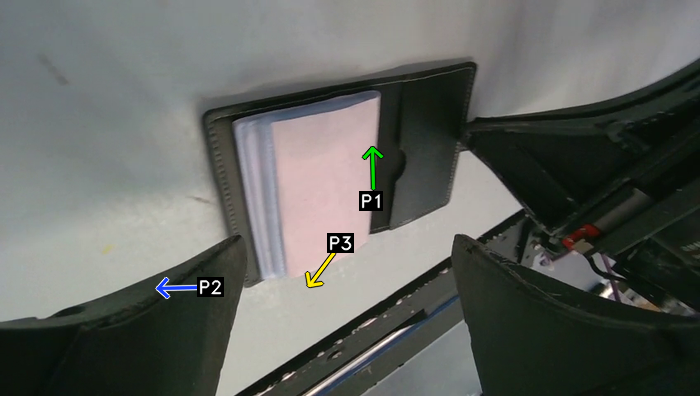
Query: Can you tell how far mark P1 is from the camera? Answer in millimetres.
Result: The estimated depth of mark P1 from the camera is 190 mm.
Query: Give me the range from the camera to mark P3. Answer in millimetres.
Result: Mark P3 is at a depth of 239 mm.
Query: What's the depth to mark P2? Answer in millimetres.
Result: From the viewpoint of this photo, mark P2 is 89 mm away.
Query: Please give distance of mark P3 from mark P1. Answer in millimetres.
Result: Mark P3 and mark P1 are 106 mm apart.
